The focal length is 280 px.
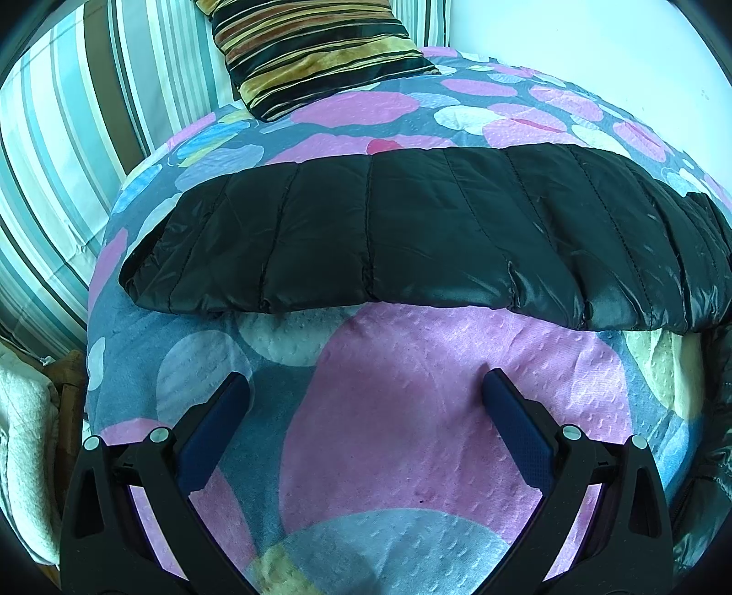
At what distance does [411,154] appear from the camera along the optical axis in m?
0.162

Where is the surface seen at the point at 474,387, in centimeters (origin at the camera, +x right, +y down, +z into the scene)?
(4.0, 3.4, 9.5)

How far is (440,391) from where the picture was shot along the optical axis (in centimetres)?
9.4

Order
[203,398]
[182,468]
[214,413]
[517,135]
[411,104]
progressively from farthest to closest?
[411,104] > [517,135] > [203,398] > [214,413] > [182,468]

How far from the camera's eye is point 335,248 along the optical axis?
0.113 metres

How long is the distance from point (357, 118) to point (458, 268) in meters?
0.266

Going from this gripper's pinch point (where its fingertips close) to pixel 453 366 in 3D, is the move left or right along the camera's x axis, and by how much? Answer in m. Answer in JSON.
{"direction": "right", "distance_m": 0.033}

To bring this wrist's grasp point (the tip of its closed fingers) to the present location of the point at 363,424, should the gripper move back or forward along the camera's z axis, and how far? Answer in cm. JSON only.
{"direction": "back", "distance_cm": 4.2}

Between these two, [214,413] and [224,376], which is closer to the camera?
[214,413]

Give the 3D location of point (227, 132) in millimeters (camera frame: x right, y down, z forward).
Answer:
(-197, -231, 315)

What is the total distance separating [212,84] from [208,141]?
221mm

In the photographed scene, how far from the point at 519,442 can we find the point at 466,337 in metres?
0.048

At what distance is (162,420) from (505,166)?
9.22 inches

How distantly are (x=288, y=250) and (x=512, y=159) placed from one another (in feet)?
0.507

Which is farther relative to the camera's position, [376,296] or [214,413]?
[376,296]

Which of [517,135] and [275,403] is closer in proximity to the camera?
[275,403]

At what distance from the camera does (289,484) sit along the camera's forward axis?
7.6 cm

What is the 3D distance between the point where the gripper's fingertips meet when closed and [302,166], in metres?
0.131

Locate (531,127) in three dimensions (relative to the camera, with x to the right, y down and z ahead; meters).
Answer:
(0.191, -0.193, 0.242)

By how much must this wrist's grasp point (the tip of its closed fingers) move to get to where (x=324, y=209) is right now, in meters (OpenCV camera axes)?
(-0.021, -0.077, 0.004)

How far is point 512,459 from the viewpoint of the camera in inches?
3.02

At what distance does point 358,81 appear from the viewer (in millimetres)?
380

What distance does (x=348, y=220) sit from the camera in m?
0.125

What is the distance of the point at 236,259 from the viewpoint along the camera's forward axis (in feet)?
0.390

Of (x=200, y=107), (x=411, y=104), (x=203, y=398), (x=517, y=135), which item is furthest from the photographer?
(x=200, y=107)

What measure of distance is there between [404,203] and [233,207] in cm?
9.5

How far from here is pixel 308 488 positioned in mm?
76
